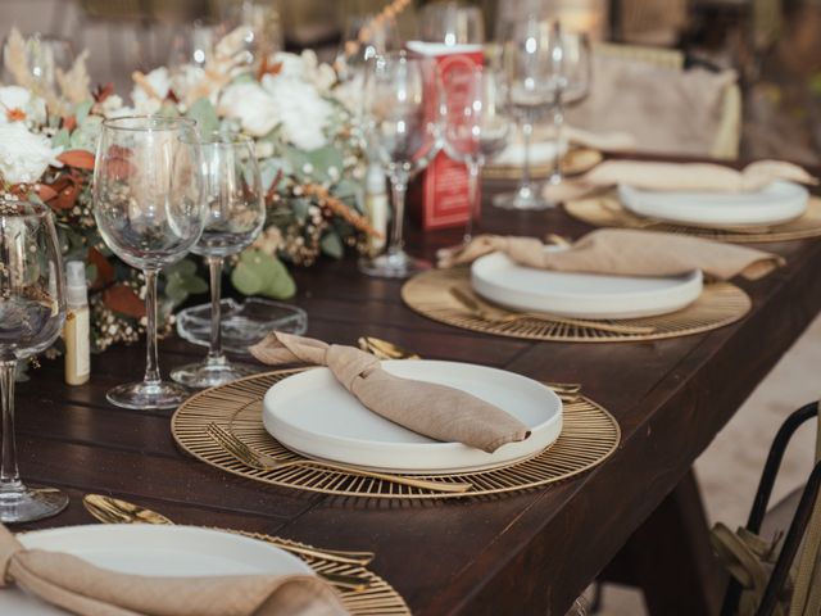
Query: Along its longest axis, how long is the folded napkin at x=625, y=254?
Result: 1.2 ft
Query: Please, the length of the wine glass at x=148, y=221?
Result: 0.8 ft
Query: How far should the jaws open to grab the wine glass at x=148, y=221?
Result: 0.3 ft
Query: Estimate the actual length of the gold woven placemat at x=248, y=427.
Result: 1.2 ft
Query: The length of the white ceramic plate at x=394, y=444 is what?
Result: 0.8 ft
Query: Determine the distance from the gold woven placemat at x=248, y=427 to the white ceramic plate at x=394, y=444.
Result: 0.6 ft
